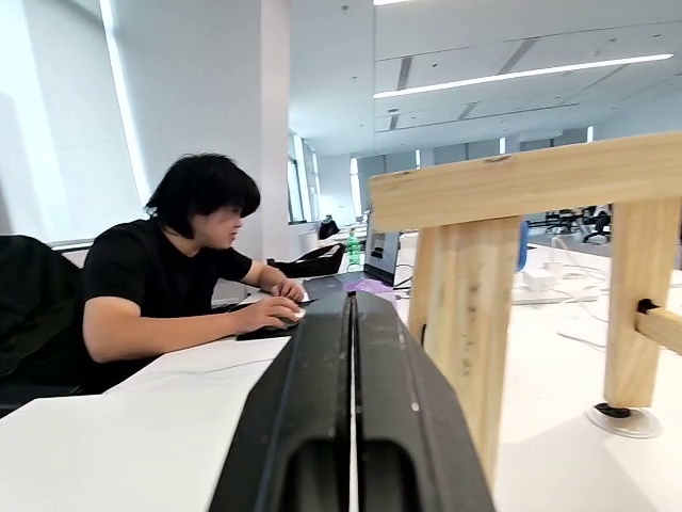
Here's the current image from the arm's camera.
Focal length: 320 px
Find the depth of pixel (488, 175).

Approximately 13.7cm.

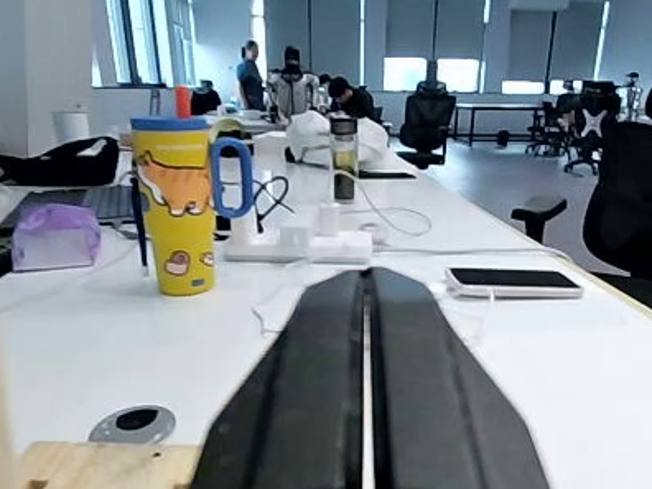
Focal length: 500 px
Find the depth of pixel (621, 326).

Approximately 52.2cm.

